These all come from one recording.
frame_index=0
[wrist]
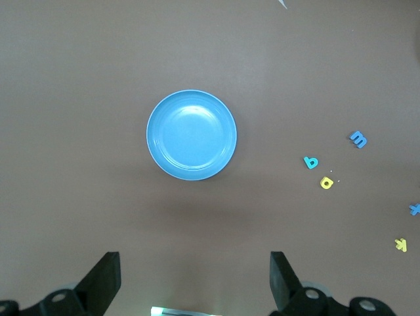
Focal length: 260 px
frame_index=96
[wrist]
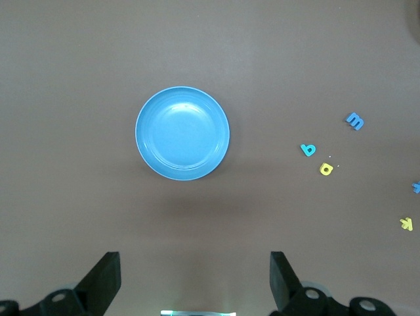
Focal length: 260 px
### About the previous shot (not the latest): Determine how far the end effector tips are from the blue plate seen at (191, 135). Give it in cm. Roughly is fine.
43 cm.

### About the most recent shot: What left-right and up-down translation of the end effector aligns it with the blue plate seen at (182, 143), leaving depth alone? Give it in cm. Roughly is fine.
Left 5 cm / up 6 cm.

